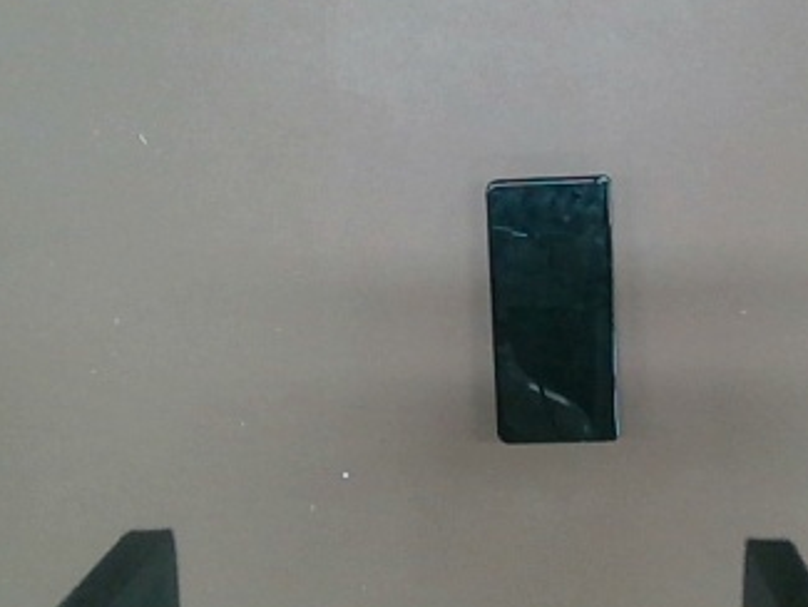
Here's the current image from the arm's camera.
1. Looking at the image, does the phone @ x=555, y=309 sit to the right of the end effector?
yes
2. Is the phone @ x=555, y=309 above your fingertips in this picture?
yes
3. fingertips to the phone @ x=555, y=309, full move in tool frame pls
1.1 inches right, then 1.7 inches down, then 15.5 inches forward
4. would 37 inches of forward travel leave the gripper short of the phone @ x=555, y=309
no
